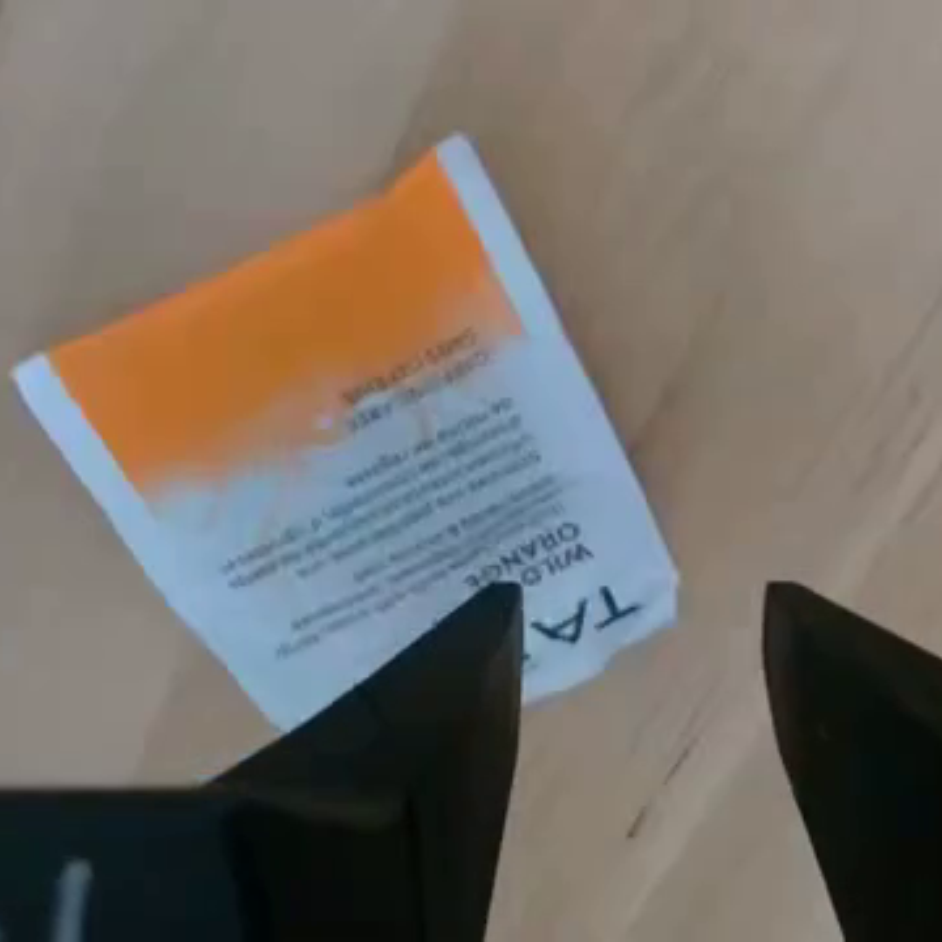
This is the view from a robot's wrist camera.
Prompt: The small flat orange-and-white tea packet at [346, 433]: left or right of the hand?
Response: Left

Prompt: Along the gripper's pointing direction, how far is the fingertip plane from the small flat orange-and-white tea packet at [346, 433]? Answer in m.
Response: 0.017 m

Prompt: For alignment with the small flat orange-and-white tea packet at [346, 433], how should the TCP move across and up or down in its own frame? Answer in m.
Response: 0.041 m to the left / 0.021 m up

